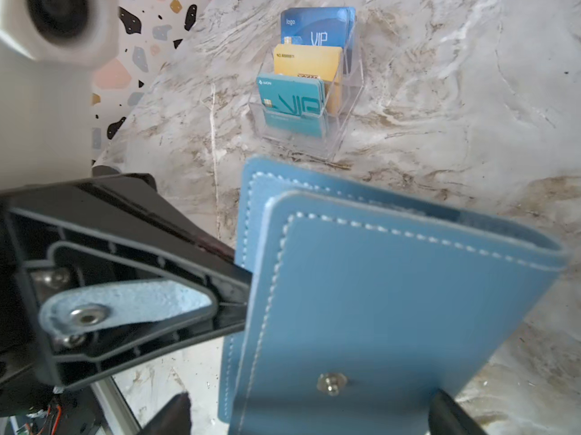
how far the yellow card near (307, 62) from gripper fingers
About 12.3 in

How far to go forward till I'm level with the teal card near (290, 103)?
About 11.7 in

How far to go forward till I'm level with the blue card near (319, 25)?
About 12.3 in

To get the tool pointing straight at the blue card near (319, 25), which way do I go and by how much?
Right by 0.3 in / up by 5.2 in

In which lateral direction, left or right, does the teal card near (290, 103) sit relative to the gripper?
Left

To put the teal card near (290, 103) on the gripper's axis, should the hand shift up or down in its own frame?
Up

